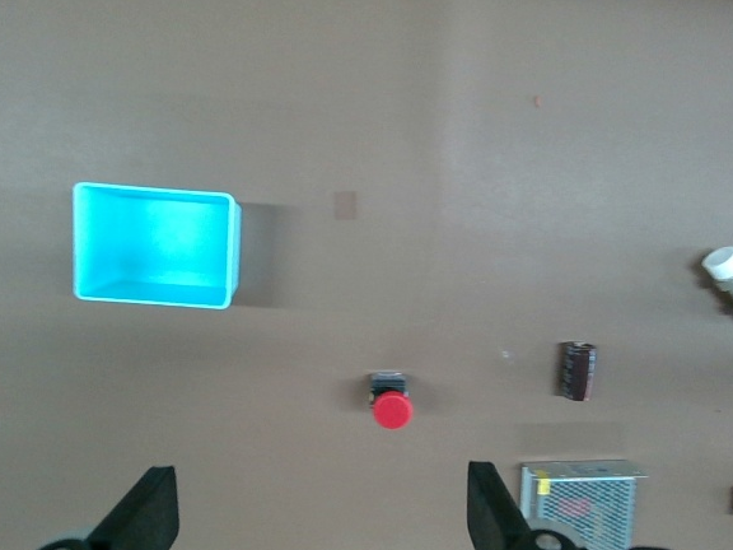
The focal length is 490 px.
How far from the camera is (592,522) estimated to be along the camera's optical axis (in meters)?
0.567

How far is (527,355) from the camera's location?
566 mm

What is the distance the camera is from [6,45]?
48.9 centimetres

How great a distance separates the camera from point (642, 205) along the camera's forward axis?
0.550 meters

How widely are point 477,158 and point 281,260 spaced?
237mm

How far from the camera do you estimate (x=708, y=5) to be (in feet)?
1.721

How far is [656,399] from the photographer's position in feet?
1.913

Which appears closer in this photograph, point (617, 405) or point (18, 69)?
point (18, 69)

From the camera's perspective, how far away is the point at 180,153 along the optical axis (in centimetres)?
51.4

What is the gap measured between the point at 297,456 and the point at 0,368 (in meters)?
0.345

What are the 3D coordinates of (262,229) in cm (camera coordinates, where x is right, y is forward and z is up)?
(-11.2, 53.0, 4.8)

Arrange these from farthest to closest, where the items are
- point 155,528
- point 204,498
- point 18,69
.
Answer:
point 204,498
point 18,69
point 155,528

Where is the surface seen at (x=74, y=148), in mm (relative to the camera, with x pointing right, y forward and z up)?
(-304, 507, 132)

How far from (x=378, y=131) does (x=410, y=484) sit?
0.406 meters

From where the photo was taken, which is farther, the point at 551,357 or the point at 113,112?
the point at 551,357

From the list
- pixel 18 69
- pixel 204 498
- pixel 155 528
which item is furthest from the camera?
pixel 204 498

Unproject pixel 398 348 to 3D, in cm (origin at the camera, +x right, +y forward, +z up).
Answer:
(3.6, 55.7, -8.3)

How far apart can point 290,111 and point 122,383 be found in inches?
13.89

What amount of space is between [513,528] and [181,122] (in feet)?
1.658

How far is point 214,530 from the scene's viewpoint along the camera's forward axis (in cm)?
57.4

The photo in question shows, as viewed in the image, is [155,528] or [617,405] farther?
[617,405]

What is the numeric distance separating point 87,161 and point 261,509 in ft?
1.433

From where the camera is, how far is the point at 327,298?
544 mm
